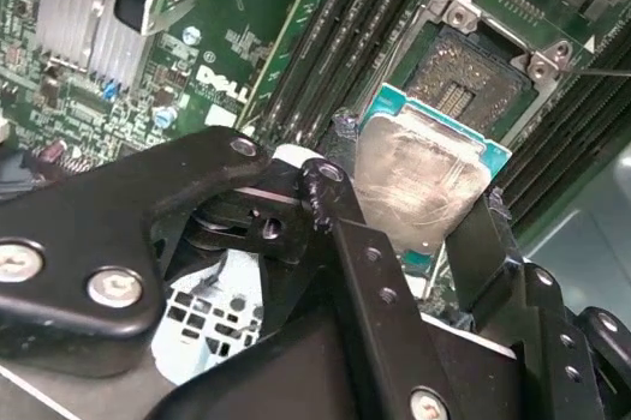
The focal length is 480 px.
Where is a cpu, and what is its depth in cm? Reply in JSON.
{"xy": [424, 180], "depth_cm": 14.4}
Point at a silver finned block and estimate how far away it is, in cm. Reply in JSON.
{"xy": [76, 18], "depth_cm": 20.4}
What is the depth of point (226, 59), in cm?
22.4
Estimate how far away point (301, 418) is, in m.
0.060
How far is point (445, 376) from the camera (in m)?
0.069
